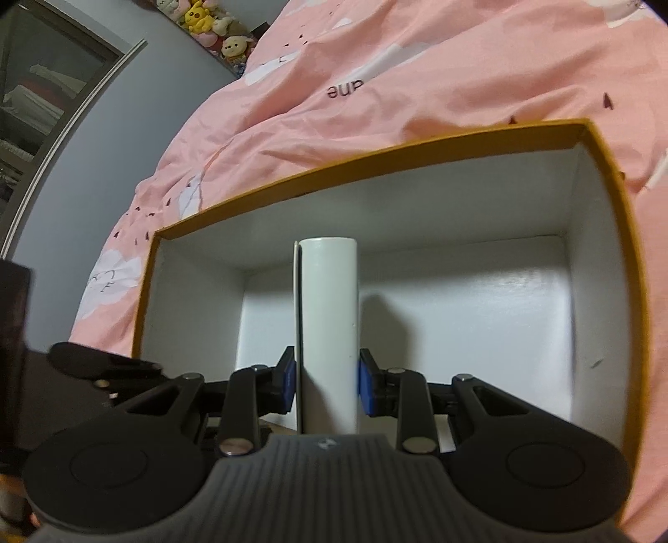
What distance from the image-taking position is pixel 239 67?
1587 millimetres

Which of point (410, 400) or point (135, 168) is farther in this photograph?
point (135, 168)

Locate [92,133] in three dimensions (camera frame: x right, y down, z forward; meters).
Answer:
(-1.069, -0.661, 0.987)

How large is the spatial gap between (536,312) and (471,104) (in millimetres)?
172

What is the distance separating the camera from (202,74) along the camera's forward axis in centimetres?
145.4

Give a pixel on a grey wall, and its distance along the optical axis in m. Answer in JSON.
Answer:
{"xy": [75, 167], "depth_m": 0.943}

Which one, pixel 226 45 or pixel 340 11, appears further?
pixel 226 45

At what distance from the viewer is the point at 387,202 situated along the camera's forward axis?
165 millimetres

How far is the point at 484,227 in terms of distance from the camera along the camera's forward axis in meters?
0.176

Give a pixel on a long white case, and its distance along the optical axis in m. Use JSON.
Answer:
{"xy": [329, 326], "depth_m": 0.117}

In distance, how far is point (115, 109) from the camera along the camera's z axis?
3.474 ft

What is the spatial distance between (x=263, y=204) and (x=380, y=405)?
128mm

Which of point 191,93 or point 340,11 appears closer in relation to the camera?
point 340,11

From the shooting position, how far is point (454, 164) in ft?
0.414

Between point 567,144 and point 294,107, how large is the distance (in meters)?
0.365

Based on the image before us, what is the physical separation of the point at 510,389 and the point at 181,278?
9.58 inches

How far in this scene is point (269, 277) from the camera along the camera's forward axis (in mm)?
269

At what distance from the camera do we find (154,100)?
1.227m

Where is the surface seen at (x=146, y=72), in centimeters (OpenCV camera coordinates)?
(-95.9, -108.4, 115.5)
